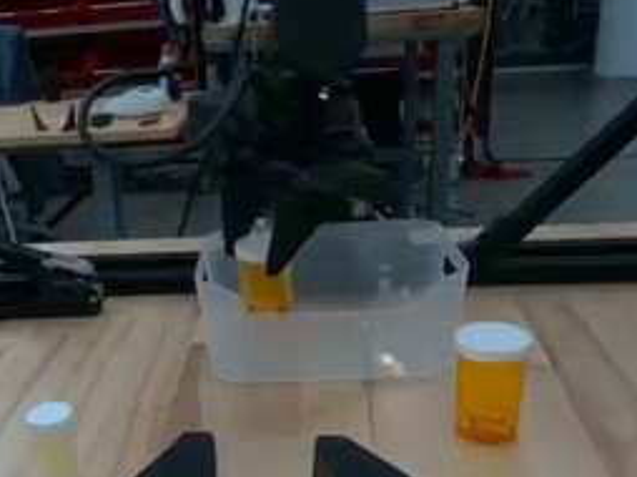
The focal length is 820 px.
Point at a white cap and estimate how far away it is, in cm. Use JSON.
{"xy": [490, 342], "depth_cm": 49.7}
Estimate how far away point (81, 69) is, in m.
3.611
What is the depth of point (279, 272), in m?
0.603
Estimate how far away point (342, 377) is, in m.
0.595
